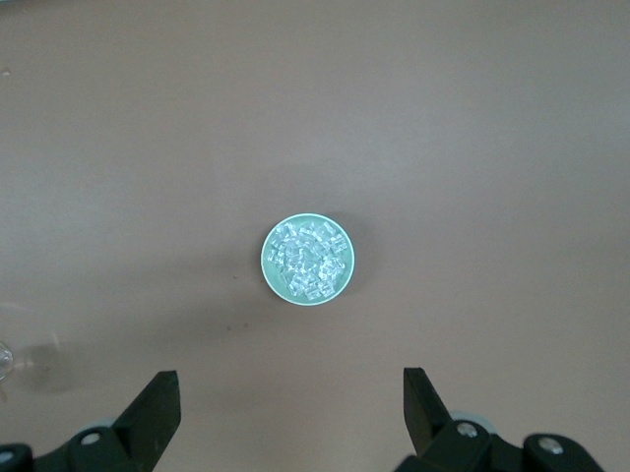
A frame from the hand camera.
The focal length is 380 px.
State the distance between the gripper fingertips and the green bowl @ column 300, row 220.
The fingertips are 39 centimetres from the green bowl @ column 300, row 220.
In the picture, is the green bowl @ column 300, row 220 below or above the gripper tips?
The green bowl @ column 300, row 220 appears above the gripper tips in the picture.
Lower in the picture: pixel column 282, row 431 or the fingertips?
Pixel column 282, row 431 is lower in the picture.
